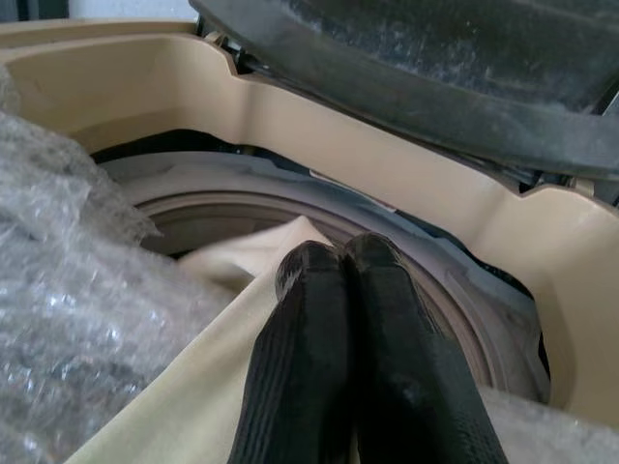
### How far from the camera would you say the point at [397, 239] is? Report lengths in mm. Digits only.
425

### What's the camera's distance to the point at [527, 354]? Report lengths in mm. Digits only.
347

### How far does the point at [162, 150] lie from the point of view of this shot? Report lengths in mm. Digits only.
406

